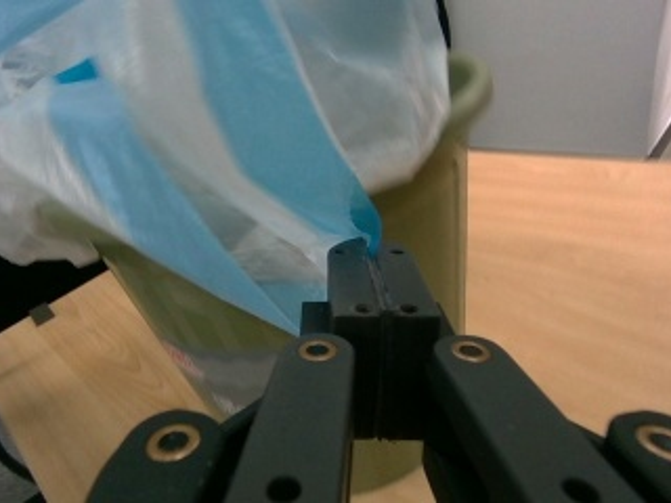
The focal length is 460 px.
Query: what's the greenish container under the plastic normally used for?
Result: Holding trash
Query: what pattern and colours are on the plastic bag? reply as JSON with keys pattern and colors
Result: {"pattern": "stripes", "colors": ["blue", "white"]}
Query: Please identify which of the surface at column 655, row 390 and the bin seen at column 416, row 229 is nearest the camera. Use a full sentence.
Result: Out of the surface at column 655, row 390 and the bin seen at column 416, row 229, closest to the camera is the bin seen at column 416, row 229.
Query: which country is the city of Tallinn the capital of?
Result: Estonia
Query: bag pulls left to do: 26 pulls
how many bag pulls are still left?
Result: There are 26 pulls left.
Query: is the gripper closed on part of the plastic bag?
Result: Yes, it's pinching it
